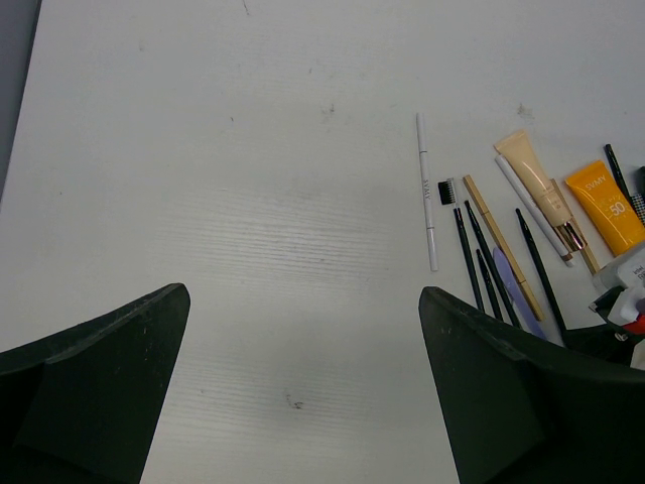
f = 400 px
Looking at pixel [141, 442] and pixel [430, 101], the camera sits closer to pixel [141, 442].
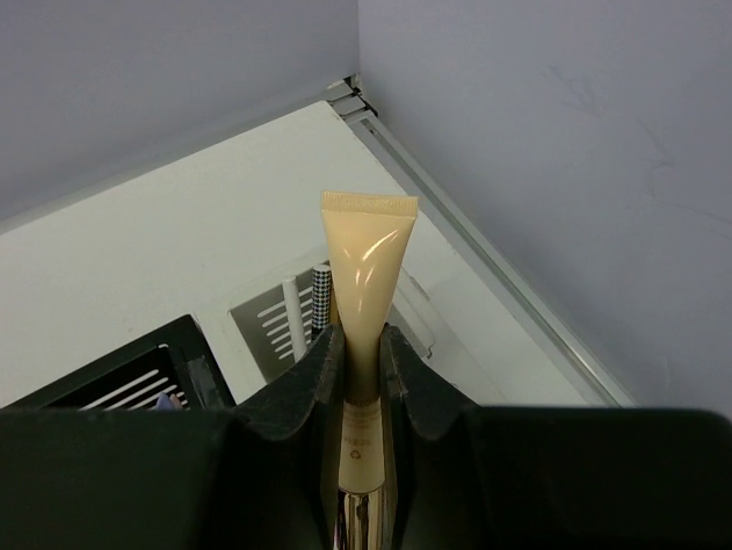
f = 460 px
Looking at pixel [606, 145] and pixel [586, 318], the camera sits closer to pixel [606, 145].
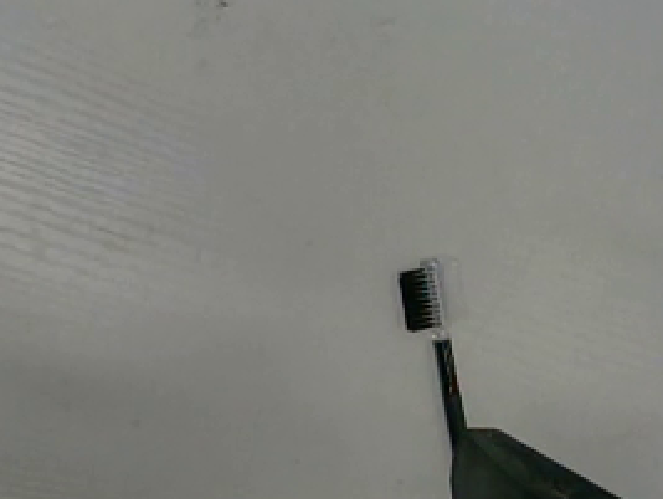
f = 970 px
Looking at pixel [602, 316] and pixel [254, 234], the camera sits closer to pixel [254, 234].
